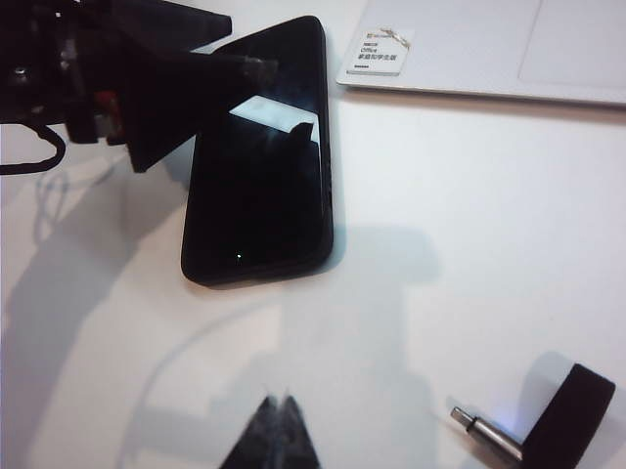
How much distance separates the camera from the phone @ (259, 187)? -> The phone @ (259, 187) is at a depth of 22.8 centimetres.
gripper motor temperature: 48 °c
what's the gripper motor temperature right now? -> 48 °c
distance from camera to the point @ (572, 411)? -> In this image, the depth of the point @ (572, 411) is roughly 14.1 centimetres.
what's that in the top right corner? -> it's the corner of a silver laptop with a sticker on it.
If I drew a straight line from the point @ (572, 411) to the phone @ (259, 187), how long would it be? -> In the real scene, the point @ (572, 411) and the phone @ (259, 187) are separated by 16.2 centimetres, point to point.
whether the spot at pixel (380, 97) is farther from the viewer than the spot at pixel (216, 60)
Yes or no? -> Yes.
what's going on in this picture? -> a dark robot gripper reaches over a white table that has a black phone, part of a silver laptop and a small black object with a metal tip on it.
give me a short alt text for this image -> gripper above a white tabletop with a few electronics on it.
